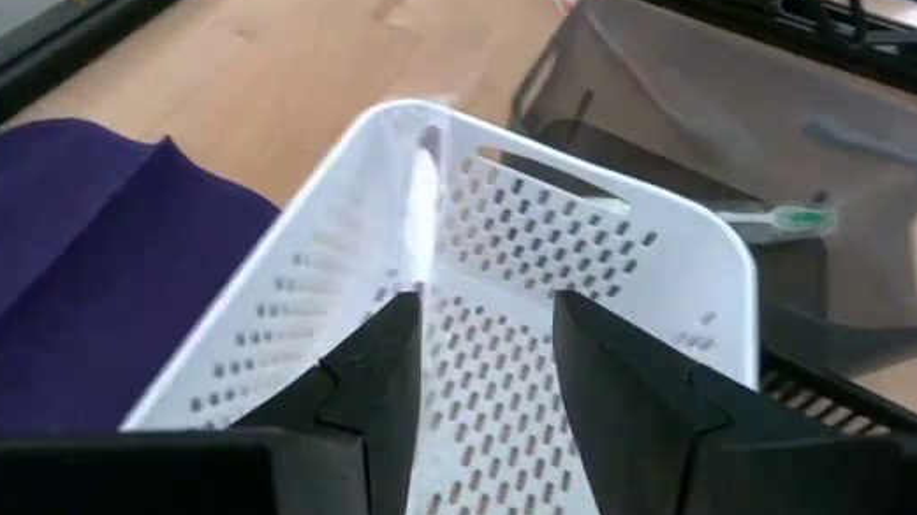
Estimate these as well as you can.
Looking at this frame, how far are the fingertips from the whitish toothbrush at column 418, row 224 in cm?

9.5 cm

